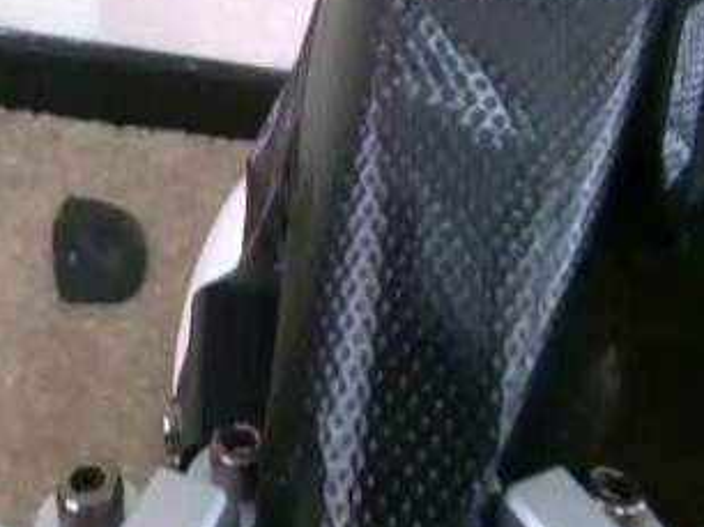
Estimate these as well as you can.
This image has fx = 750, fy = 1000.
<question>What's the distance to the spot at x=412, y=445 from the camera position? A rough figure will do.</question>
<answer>0.08 meters</answer>
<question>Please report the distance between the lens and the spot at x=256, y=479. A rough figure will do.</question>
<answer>0.09 meters</answer>
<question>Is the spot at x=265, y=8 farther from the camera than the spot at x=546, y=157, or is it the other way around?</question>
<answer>the spot at x=265, y=8</answer>
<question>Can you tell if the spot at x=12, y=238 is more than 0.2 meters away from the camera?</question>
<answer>yep</answer>
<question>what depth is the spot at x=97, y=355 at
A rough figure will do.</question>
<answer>0.43 meters</answer>
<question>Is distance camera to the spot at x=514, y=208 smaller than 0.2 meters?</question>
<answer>yep</answer>
